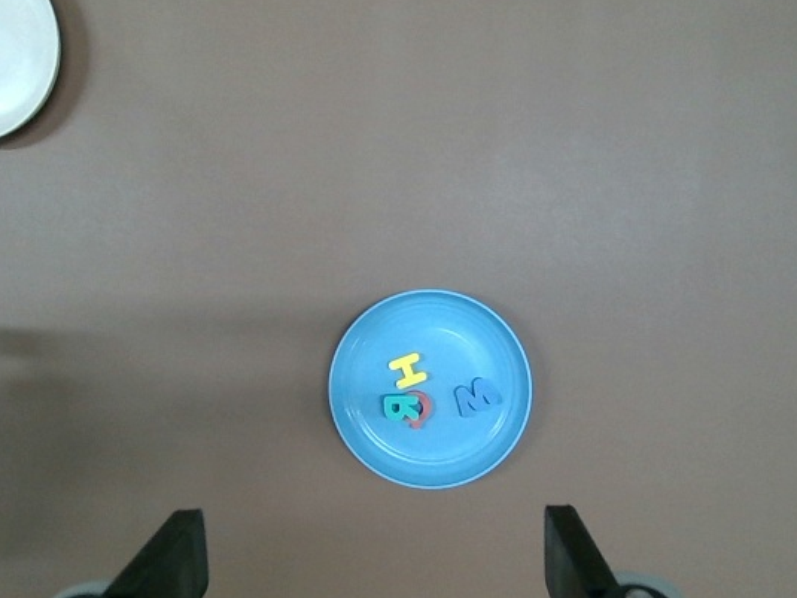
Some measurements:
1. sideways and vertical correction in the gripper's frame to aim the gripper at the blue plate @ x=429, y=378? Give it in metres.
Move 0.030 metres to the right and 0.061 metres down.
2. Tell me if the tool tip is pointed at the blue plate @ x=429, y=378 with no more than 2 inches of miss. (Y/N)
N
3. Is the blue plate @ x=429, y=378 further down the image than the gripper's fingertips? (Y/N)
N.
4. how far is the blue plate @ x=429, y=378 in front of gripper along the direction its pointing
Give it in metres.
Looks like 0.409 metres.
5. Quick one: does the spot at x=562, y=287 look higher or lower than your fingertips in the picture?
In the picture, the spot at x=562, y=287 appears higher than the fingertips.
